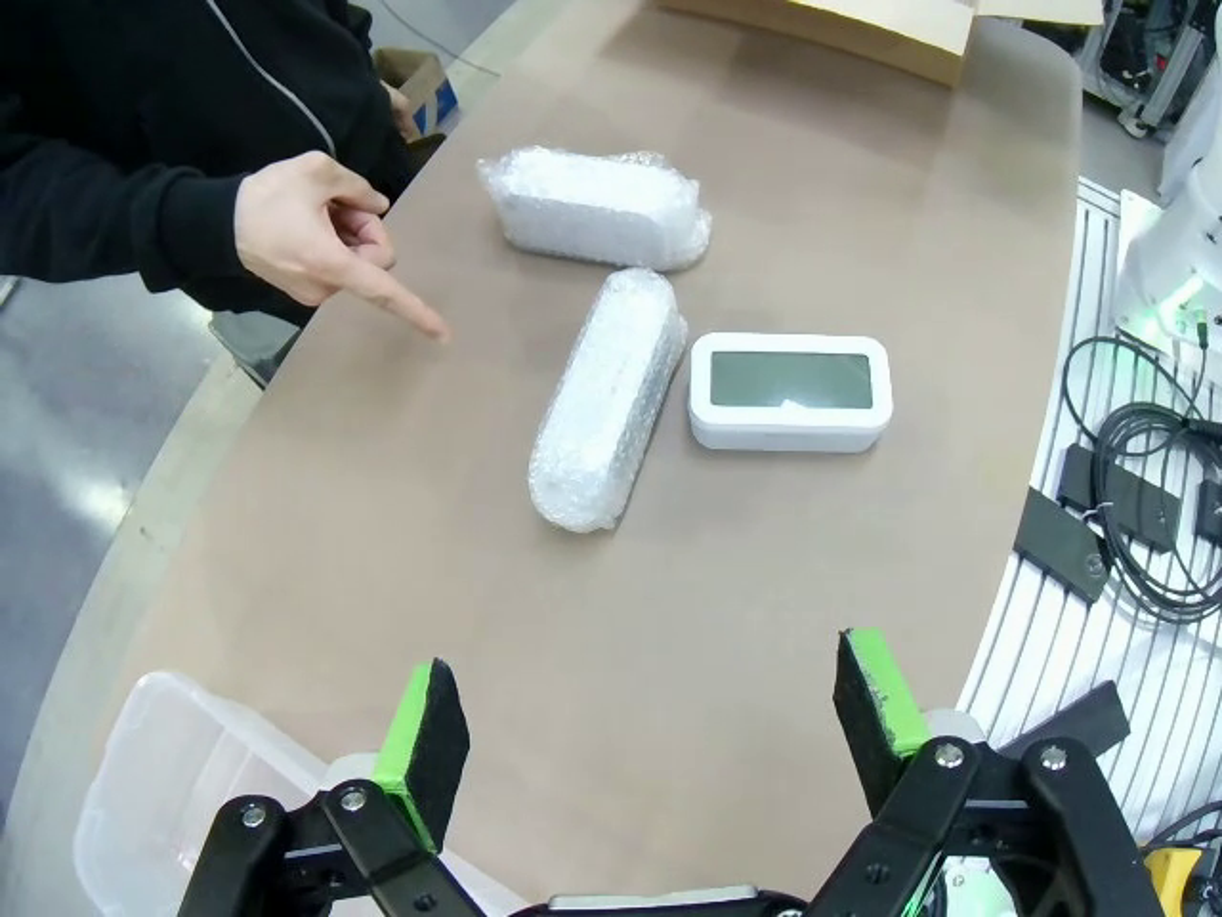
Operator: Given the location of the white casing at (x=791, y=428), what camera-frame translation (left/right, up/down, forward/back) would bring the white digital clock at (x=774, y=392) to it?
Robot: 0.010 m to the right, 0.024 m down, 0.006 m back
Operator: Is the white casing skinnier than 0.049 m? Write 1 for yes and 0 for no.
Robot: 0
Operator: Would a 0.04 m gap between the fingers be too small for the white digital clock? Write 1 for yes and 0 for no.
Robot: 1
